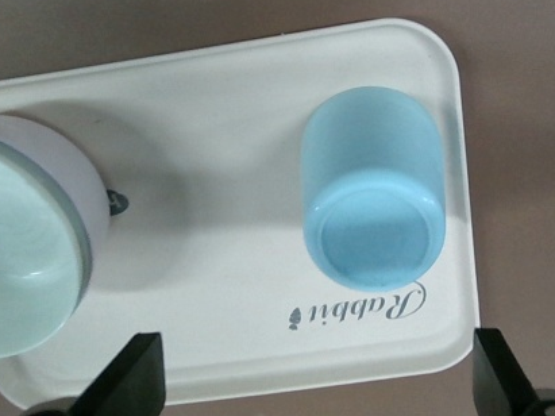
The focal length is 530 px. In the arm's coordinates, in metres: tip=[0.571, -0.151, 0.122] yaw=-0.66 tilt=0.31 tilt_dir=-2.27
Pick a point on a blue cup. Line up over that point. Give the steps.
Blue cup: pixel (369, 201)
Spot straight below the gripper: (328, 261)
Error right in the picture ≈ 0.016 m
Error up in the picture ≈ 0.025 m
Picture right, in the arm's axes = (cos(yaw), sin(yaw)) = (cos(-0.66), sin(-0.66)) = (0.790, -0.613)
Picture up, in the arm's axes = (-sin(yaw), cos(yaw)) = (0.613, 0.790)
Move = error right × picture right + error up × picture up = 0.016 × (0.790, -0.613) + 0.025 × (0.613, 0.790) = (0.028, 0.010) m
Target = tip + move = (0.571, -0.151) + (0.028, 0.010) = (0.599, -0.141) m
Distance to move = √(0.028² + 0.010²) = 0.030 m
Lined up before moving (within 0.02 m)? 0.030 ≥ 0.02, so no
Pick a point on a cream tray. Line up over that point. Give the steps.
Cream tray: pixel (227, 88)
Spot straight below the gripper: (328, 261)
Error right in the picture ≈ -0.055 m
Error up in the picture ≈ 0.043 m
Picture right, in the arm's axes = (cos(yaw), sin(yaw)) = (cos(-0.66), sin(-0.66)) = (0.790, -0.613)
Picture up, in the arm's axes = (-sin(yaw), cos(yaw)) = (0.613, 0.790)
Move = error right × picture right + error up × picture up = -0.055 × (0.790, -0.613) + 0.043 × (0.613, 0.790) = (-0.017, 0.068) m
Target = tip + move = (0.571, -0.151) + (-0.017, 0.068) = (0.554, -0.083) m
Distance to move = √((-0.017)² + 0.068²) = 0.070 m
Lined up before moving (within 0.02 m)? 0.070 ≥ 0.02, so no
